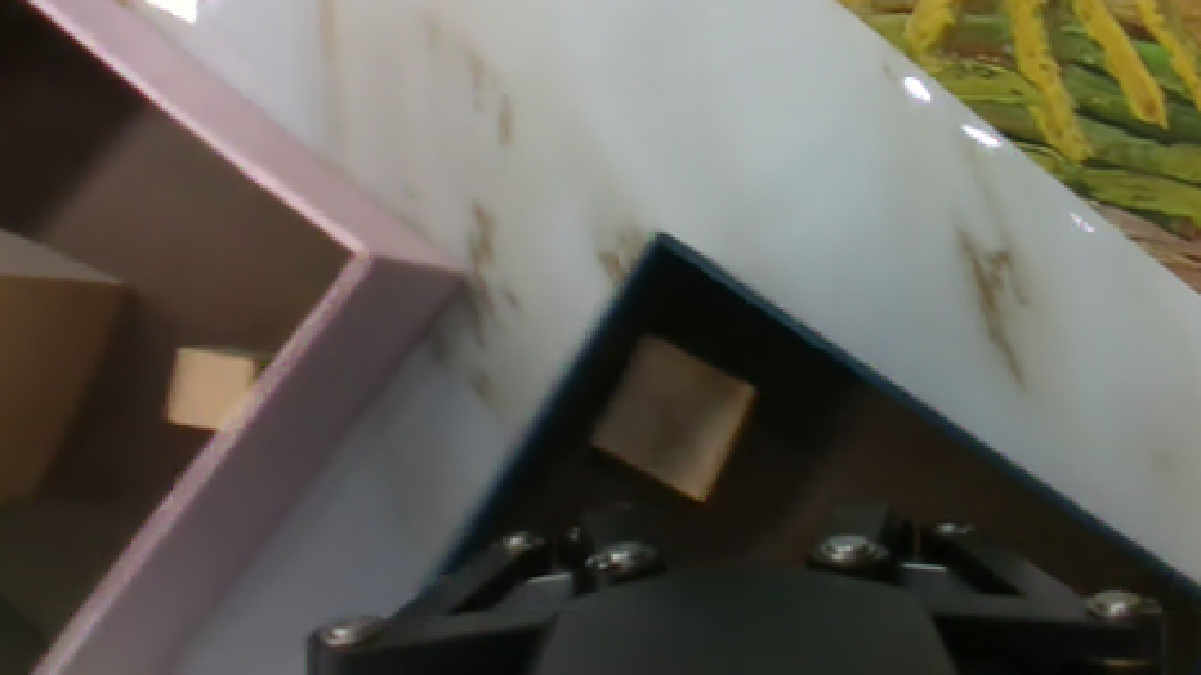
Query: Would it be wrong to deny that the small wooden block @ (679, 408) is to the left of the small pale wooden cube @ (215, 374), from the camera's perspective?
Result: no
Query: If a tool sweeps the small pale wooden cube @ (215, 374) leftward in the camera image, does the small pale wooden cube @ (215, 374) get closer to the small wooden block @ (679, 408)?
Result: no
